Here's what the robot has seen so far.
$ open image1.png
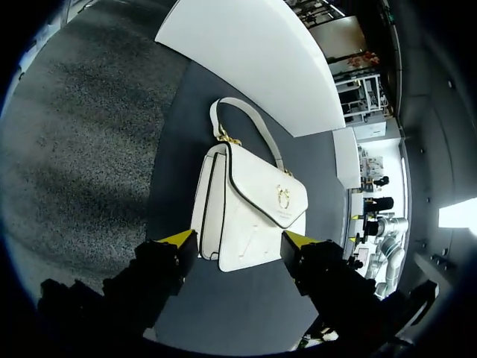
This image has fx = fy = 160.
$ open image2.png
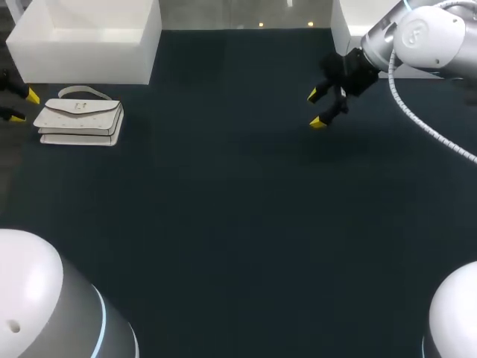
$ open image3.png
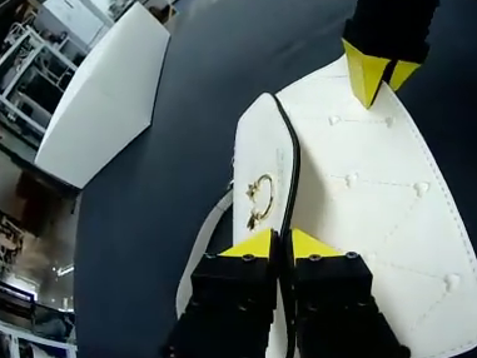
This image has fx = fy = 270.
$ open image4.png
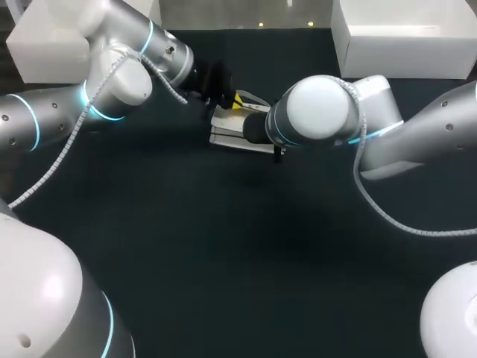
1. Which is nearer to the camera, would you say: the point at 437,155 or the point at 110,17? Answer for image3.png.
point at 437,155
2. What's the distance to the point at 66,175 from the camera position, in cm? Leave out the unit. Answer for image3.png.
54.9
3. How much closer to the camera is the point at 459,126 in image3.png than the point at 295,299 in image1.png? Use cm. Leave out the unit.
22.5
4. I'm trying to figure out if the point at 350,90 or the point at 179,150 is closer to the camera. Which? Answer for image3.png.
point at 350,90
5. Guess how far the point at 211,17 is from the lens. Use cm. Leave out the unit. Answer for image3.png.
54.4
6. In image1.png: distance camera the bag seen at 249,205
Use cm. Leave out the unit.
16.5
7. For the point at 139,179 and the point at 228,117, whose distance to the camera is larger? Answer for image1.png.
point at 228,117
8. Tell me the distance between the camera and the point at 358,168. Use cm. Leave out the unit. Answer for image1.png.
70.3
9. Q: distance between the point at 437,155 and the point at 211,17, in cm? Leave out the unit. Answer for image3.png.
57.8
